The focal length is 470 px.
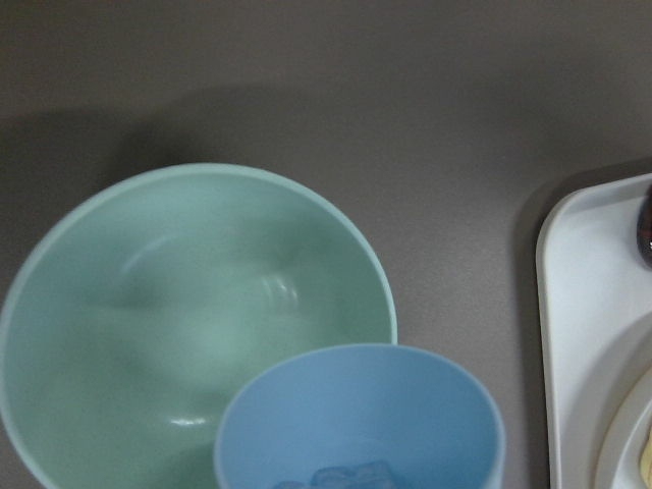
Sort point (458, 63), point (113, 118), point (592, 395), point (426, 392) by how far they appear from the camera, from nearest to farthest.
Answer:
point (426, 392) < point (113, 118) < point (458, 63) < point (592, 395)

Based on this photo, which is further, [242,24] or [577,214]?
[577,214]

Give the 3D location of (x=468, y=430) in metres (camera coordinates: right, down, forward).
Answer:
(0.050, 0.065, 0.167)

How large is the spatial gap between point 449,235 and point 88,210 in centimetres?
17.5

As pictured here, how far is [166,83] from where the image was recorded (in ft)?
0.660

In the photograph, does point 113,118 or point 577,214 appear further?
point 577,214

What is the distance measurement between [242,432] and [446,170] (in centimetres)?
16.5

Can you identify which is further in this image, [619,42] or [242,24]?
[619,42]

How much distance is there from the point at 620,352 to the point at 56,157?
0.338 metres

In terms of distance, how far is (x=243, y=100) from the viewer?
8.35 inches

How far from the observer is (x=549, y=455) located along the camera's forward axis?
0.997 ft

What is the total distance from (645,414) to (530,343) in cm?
8.9

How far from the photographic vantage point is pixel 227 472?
143mm

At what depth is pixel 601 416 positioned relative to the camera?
306 mm

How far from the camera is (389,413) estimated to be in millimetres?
172

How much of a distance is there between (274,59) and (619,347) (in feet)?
0.905

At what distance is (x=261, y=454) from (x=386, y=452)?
45 millimetres

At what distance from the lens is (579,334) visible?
292mm

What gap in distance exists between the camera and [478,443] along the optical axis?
0.165 m

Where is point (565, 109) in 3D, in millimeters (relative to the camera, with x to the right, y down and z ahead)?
(134, -77, 265)

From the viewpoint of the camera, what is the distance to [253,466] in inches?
6.02

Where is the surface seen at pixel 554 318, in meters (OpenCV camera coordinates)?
(0.137, 0.043, 0.284)

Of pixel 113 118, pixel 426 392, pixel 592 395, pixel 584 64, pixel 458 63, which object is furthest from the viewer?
pixel 592 395
